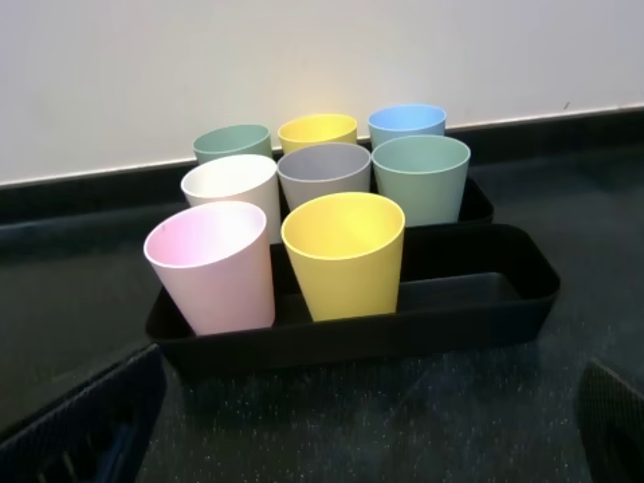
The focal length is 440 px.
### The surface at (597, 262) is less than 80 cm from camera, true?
yes

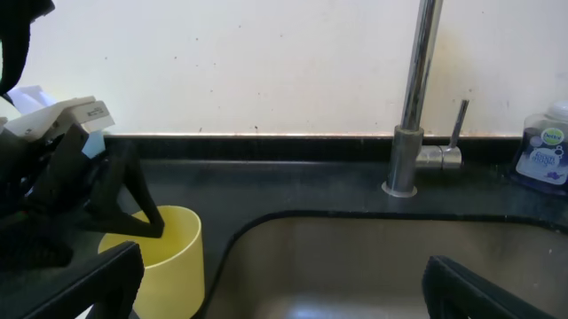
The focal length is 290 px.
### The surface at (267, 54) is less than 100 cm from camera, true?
yes

